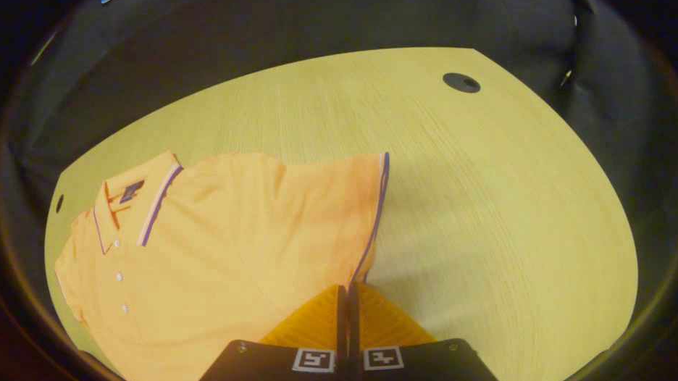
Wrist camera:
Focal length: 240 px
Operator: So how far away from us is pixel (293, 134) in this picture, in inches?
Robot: I'd estimate 9.6in.
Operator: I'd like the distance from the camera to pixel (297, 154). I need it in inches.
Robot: Pixel (297, 154) sits about 8.9in away.
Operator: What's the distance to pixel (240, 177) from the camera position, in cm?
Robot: I'd estimate 21.9cm.
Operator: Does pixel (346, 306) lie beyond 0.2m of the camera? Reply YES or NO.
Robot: NO
